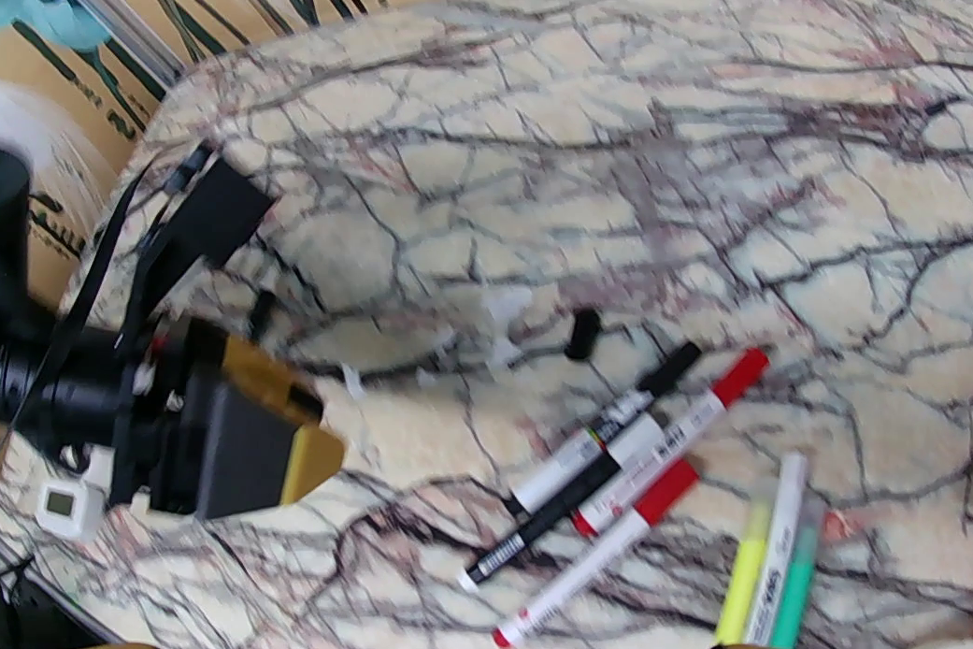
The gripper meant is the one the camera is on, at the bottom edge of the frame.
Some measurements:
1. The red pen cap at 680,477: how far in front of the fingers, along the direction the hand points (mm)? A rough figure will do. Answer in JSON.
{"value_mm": 189}
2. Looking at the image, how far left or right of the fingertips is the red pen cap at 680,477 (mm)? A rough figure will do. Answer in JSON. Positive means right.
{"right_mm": 127}
